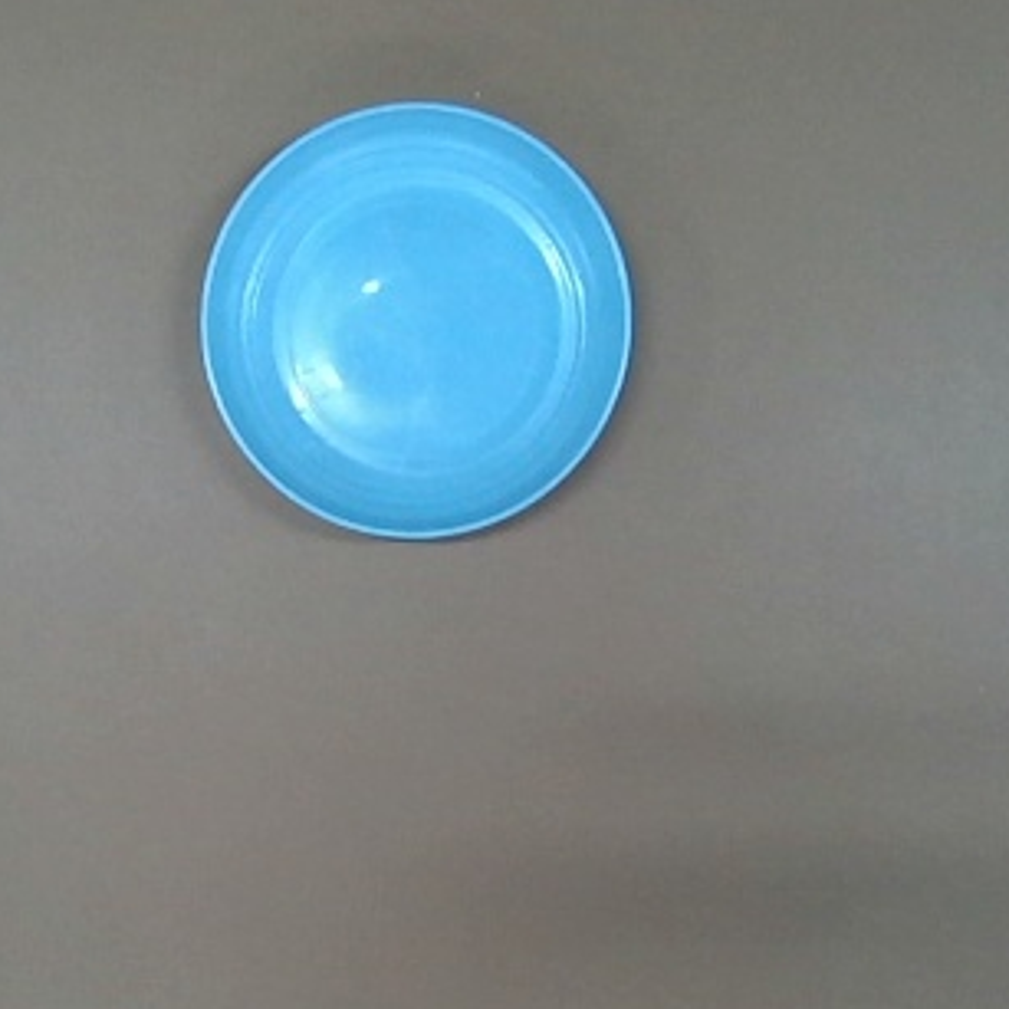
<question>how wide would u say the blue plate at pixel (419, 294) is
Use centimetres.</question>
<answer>20.0 centimetres wide.</answer>
